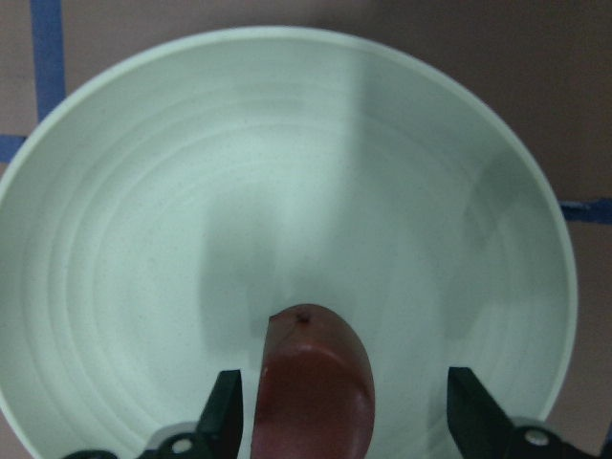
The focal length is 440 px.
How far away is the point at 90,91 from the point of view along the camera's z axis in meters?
0.122

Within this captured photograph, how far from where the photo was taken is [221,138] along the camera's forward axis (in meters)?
0.147

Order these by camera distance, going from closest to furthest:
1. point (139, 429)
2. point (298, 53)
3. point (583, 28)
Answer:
point (298, 53), point (583, 28), point (139, 429)

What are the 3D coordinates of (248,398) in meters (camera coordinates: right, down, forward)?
(-0.024, 0.068, 0.180)

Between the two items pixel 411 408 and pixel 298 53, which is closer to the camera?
pixel 298 53

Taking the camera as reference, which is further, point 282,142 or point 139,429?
point 139,429

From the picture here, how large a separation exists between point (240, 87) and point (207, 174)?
1.29 inches

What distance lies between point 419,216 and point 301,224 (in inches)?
1.66

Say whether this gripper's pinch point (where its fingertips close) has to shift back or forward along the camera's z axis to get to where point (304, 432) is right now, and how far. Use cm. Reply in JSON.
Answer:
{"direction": "back", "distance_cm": 2.0}

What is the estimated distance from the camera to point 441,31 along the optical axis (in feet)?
0.483

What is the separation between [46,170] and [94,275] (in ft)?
0.145

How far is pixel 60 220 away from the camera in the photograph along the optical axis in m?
0.147

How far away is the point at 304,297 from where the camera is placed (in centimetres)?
16.9

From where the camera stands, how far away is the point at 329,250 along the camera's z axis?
163 mm

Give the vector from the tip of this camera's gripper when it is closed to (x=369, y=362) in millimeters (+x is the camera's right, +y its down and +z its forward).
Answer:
(11, -6, 14)

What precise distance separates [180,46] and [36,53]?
62mm

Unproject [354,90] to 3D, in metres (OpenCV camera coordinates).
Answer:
(0.014, -0.044, 0.137)

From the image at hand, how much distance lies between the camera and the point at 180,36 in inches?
5.74

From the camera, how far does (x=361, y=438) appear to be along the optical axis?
0.143 meters

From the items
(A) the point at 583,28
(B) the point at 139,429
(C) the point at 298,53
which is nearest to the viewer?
(C) the point at 298,53

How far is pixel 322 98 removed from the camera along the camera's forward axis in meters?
0.141

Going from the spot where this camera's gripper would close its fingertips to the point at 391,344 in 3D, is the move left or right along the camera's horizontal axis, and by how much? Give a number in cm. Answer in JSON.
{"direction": "right", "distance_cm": 2.0}

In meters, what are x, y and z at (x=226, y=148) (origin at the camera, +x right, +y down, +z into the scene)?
(-0.028, -0.028, 0.149)

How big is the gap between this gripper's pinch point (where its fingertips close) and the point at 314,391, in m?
0.026

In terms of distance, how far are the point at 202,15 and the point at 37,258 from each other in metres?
0.098

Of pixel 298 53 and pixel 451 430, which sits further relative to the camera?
pixel 451 430

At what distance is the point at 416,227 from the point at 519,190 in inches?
1.43
